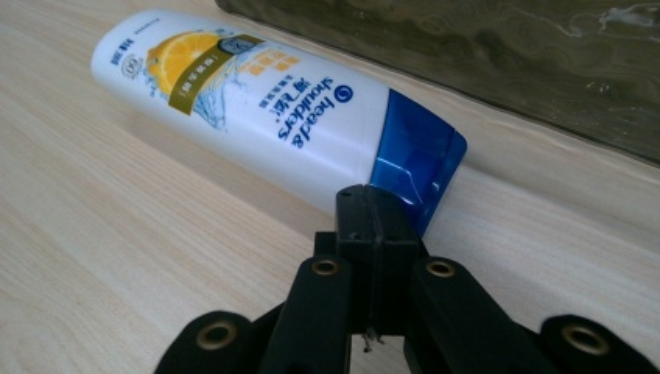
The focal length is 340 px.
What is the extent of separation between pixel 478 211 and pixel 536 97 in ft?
0.166

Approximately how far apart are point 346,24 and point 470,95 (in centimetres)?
6.6

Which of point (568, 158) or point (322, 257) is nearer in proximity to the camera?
point (322, 257)

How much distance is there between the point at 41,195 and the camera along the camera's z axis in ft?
0.544

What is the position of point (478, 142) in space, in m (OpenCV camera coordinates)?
(0.063, -0.019, 0.143)

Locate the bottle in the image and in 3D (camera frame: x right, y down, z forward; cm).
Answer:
[257,100], at (-2.7, -3.2, 12.6)

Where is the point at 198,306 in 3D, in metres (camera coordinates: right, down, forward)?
(-0.051, 0.047, 0.132)

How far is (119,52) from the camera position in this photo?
0.149 m

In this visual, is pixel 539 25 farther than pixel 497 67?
No

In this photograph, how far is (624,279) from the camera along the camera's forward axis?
114 millimetres

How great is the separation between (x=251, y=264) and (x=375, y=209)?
70 millimetres

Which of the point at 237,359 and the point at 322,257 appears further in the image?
the point at 322,257

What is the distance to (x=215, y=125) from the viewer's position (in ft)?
0.433

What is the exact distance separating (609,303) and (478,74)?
0.311ft

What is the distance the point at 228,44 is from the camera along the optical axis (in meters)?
0.139

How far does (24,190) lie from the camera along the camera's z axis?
0.553 feet

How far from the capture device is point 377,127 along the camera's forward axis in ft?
0.387

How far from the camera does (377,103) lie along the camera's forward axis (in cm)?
12.2
